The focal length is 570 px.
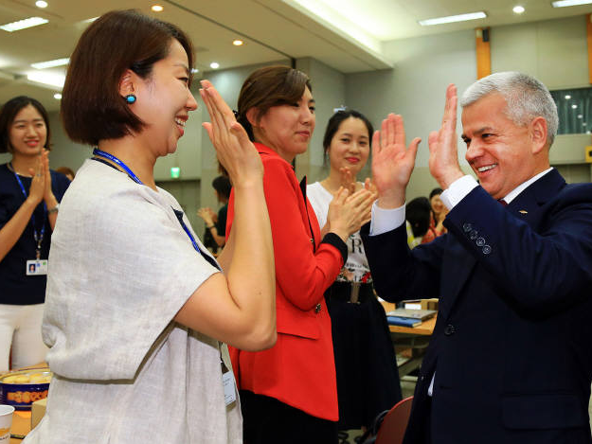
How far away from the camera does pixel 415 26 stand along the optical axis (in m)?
10.2

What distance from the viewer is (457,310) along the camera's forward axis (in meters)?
1.46

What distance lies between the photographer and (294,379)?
168 cm

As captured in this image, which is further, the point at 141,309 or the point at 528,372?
the point at 528,372

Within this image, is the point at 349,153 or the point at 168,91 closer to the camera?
the point at 168,91

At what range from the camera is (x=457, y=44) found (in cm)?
1040

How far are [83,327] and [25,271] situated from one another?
6.72ft

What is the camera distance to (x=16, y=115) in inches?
119

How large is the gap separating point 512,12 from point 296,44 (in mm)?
3647

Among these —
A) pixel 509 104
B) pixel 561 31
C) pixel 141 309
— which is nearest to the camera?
pixel 141 309

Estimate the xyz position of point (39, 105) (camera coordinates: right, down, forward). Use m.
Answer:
(-1.41, -0.64, 3.13)

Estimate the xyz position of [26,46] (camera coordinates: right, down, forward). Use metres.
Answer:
(-4.52, -2.94, 9.59)

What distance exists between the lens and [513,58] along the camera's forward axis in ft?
32.8

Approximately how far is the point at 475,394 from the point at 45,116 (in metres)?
2.73

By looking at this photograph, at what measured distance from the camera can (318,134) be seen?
1007 cm

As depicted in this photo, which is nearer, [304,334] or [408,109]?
[304,334]

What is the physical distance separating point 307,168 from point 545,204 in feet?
27.8

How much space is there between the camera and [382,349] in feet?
9.10

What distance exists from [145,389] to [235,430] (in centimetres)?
29

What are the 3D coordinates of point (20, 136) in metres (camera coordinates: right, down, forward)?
(-1.46, -0.45, 3.03)

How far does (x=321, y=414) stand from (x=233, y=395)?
552mm

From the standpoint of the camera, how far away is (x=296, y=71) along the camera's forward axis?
6.86ft

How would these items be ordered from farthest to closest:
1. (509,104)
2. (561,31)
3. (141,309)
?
(561,31), (509,104), (141,309)
